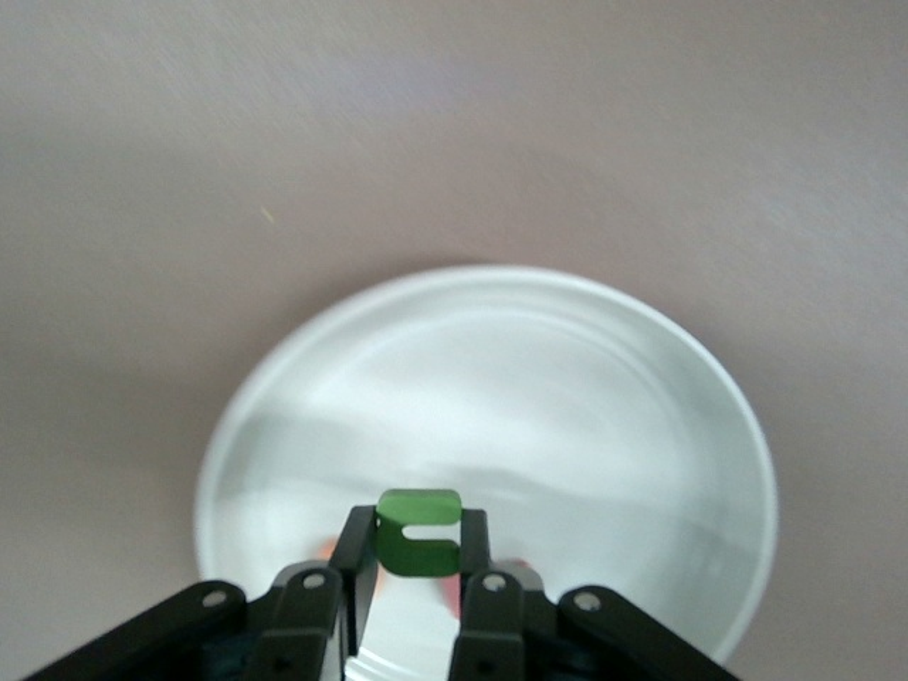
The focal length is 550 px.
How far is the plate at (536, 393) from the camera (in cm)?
18.4
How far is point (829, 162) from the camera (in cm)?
18.4
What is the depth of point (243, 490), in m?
0.20
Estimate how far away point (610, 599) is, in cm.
11.0
